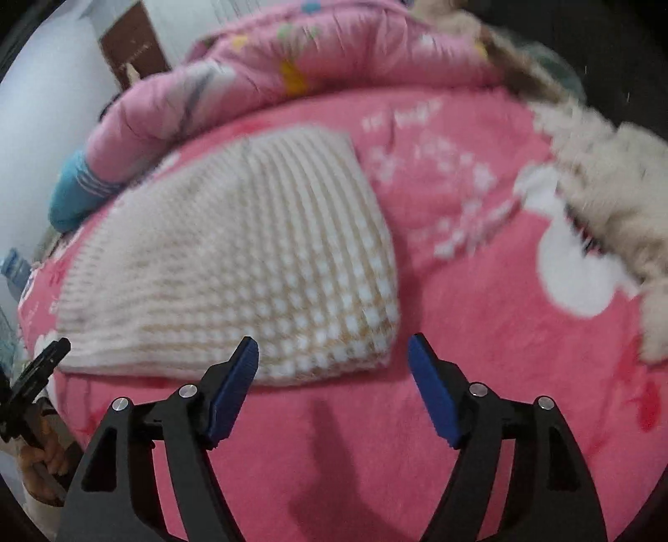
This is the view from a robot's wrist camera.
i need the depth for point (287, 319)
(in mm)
155 mm
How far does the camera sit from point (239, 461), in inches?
4.6 in
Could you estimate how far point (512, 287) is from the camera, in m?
0.143 m
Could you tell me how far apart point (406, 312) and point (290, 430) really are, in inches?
4.0 in
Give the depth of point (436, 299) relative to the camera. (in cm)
15.6 cm
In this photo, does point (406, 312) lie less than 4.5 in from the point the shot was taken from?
no
